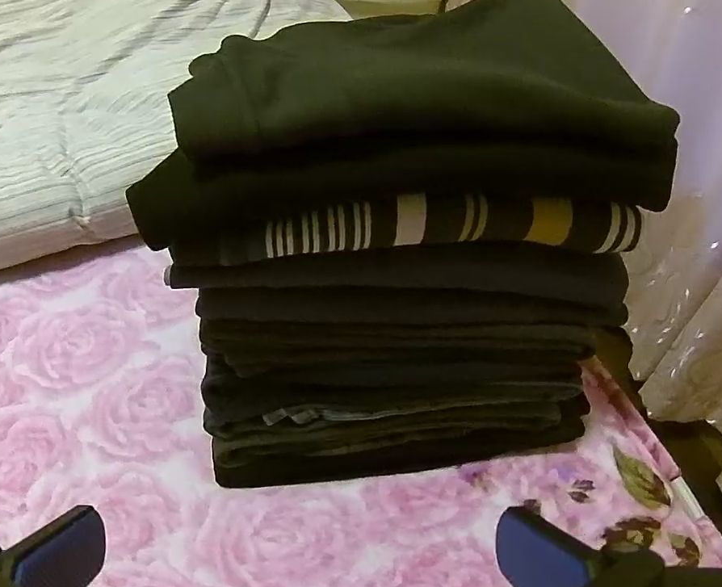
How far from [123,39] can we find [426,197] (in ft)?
2.62

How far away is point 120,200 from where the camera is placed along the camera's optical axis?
2.313 feet

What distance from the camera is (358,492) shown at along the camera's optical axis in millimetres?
524

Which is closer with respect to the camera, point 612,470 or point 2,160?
point 612,470

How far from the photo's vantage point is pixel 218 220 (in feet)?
1.23

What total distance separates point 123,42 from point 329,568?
0.90m

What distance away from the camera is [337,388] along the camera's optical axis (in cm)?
50.1

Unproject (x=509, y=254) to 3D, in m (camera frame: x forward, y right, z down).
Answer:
(0.445, 0.112, -0.031)

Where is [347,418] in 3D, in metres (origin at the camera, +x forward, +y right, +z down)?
(0.499, -0.011, 0.105)

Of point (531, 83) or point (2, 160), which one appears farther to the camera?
point (2, 160)

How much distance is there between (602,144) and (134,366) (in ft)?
1.65

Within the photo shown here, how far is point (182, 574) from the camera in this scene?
45.6 cm

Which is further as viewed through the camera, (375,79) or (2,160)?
(2,160)

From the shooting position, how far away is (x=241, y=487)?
0.52 metres

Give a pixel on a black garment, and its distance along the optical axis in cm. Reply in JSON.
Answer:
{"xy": [418, 86], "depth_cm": 34.8}

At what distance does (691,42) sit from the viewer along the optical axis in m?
0.94

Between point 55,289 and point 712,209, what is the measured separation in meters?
1.06

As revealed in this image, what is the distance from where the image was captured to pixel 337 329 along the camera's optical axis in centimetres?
46.5
